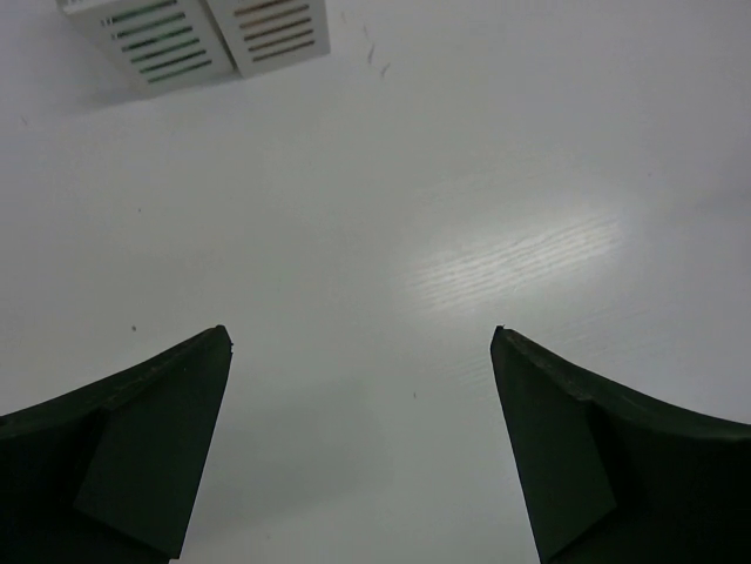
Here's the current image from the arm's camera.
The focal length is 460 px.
Q1. Measured only along the gripper's pointing direction, how far away from the fingertips is the white containers at (194, 35)?
A1. The white containers at (194, 35): 0.251 m.

Q2. Side of the white containers at (194, 35) with respect to the end effector: left or right?
A2. Going by the photo, left.

